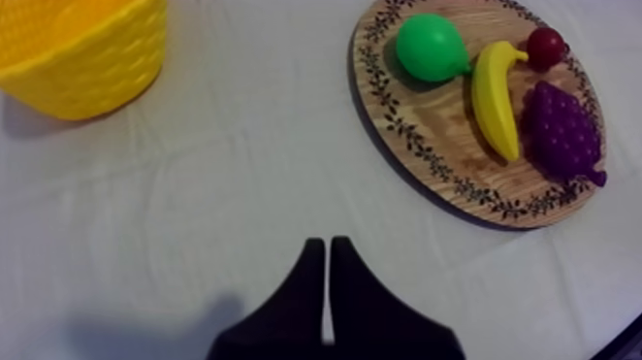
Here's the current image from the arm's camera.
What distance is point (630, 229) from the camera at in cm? 33.3 centimetres
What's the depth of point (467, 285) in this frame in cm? 30.1 centimetres
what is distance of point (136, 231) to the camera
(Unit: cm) 29.5 centimetres
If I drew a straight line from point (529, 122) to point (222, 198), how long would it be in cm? 32.4 centimetres
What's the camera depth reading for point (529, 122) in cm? 36.1 centimetres
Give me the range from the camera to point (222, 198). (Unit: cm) 31.3 centimetres
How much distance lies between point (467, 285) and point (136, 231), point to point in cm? 29.2 centimetres
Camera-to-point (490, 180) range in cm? 33.1 centimetres
